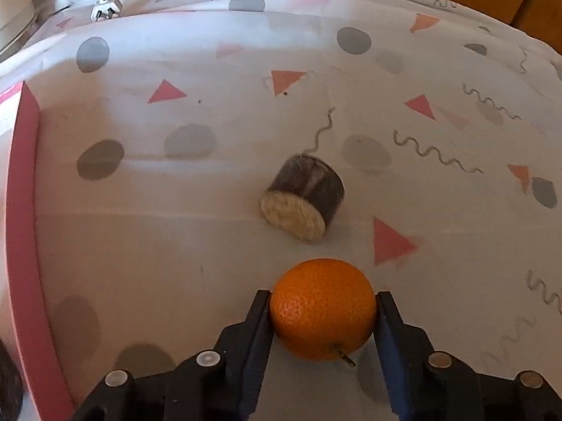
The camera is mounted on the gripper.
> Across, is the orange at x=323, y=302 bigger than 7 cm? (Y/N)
N
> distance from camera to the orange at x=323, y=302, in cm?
9.4
